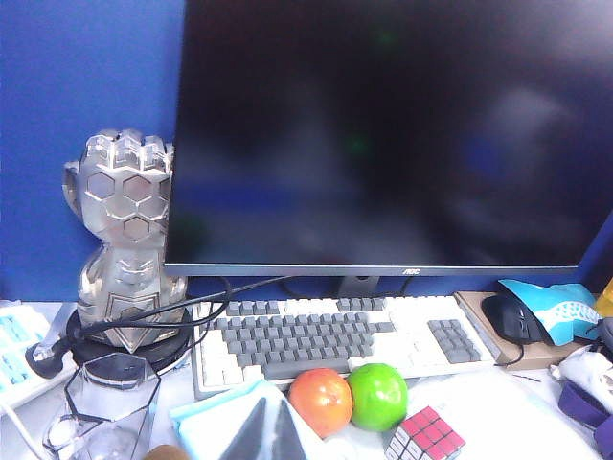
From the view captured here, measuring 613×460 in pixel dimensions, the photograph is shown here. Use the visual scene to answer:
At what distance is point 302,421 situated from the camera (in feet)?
1.575

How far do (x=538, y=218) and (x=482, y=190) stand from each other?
0.389 ft

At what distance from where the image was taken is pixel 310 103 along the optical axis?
0.399m

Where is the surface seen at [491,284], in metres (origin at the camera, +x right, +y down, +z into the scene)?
(0.337, 0.101, 0.831)

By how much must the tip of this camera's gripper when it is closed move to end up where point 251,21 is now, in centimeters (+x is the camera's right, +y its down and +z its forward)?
(-4.1, -20.4, 25.2)

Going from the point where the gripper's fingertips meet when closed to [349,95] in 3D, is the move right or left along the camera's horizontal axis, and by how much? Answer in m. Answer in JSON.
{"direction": "right", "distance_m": 0.041}

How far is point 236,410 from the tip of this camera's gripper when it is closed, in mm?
422

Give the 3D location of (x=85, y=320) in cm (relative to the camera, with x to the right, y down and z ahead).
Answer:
(-27.0, 10.5, 51.5)

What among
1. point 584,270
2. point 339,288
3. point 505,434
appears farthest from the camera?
point 584,270

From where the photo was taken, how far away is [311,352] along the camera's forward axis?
58.1 centimetres

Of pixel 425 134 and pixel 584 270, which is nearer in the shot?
pixel 425 134

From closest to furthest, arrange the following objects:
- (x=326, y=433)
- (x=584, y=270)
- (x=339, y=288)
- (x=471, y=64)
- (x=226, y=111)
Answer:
(x=226, y=111) < (x=471, y=64) < (x=326, y=433) < (x=339, y=288) < (x=584, y=270)

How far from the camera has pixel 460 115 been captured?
46.0 centimetres

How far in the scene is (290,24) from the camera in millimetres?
356

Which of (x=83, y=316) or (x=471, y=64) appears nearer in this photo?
(x=471, y=64)

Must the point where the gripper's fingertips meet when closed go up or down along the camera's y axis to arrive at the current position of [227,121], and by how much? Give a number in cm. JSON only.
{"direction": "up", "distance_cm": 13.5}

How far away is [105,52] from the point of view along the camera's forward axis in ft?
1.462

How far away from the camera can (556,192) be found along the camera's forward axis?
0.571 m

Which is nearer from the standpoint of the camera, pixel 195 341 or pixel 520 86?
pixel 520 86

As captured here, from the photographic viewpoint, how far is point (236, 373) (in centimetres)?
53.0

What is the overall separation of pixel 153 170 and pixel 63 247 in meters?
0.187

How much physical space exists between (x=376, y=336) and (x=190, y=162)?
384 millimetres

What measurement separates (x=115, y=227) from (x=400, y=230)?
1.056 feet

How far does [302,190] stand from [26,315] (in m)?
0.341

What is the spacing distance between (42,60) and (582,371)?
809 millimetres

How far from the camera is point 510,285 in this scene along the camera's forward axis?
813 millimetres

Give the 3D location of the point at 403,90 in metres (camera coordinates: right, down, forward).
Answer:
(0.086, -0.137, 0.424)
